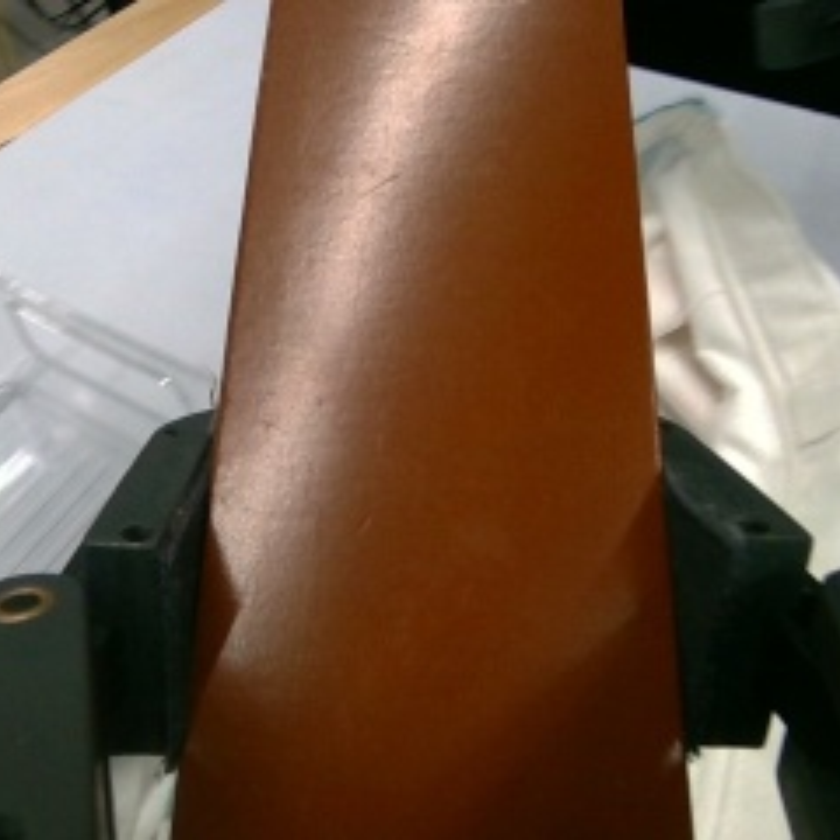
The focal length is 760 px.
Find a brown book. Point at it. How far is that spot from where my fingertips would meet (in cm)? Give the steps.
Where the fingertips would meet: at (397, 470), depth ≈ 11.4 cm
Brown book: at (439, 351), depth ≈ 8.5 cm
Forward = object depth − fingertip depth = 8.5 − 11.4 = -2.9 cm
Right of the fingertips ≈ 0.2 cm
Down from the fingertips ≈ -1.5 cm
Straight-line distance = √(forward² + right² + down²) = √((-2.9)² + 0.2² + (-1.5)²) = 3.3 cm
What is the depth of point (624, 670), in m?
0.075
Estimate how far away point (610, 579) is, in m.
0.078
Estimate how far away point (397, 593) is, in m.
0.077
